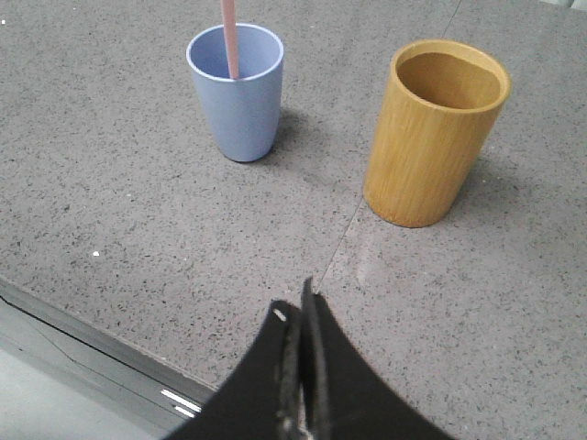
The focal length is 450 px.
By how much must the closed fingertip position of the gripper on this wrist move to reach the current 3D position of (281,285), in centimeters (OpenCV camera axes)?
(-1.1, 2.9, 24.2)

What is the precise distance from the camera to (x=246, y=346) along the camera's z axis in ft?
1.08

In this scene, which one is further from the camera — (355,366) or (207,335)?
(207,335)

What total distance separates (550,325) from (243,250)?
0.24 m

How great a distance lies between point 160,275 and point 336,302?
0.462 ft

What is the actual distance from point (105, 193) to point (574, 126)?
473mm

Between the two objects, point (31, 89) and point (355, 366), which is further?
point (31, 89)

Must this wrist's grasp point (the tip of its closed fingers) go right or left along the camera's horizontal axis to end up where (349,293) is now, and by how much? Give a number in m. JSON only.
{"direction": "right", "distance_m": 0.044}

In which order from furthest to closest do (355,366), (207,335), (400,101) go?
(207,335), (400,101), (355,366)

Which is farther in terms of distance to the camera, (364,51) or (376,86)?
(364,51)

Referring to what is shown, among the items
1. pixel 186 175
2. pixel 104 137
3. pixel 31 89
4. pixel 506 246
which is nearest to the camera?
pixel 506 246

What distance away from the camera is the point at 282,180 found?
42.4 centimetres

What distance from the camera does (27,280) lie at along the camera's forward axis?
0.36 metres

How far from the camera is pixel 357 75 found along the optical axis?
1.714 ft

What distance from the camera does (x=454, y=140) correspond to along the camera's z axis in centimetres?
30.8

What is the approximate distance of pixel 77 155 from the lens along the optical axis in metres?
0.44

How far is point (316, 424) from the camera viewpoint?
0.07 metres

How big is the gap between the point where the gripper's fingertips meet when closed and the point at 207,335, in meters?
0.23

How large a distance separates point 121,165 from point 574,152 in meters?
0.44

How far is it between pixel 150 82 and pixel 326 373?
0.49 metres

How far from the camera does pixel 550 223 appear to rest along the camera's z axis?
0.40m

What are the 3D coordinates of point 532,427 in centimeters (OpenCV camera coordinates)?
(15.8, 14.3, 29.8)

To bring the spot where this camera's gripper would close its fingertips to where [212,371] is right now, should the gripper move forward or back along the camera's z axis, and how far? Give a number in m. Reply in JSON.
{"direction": "forward", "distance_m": 0.201}

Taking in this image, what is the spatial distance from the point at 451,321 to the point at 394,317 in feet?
0.14

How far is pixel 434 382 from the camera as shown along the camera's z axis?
315mm

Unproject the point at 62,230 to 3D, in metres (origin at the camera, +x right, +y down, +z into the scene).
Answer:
(-0.194, 0.018, 0.388)

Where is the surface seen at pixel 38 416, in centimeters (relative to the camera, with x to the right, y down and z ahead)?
(-56.3, 46.4, 101.8)
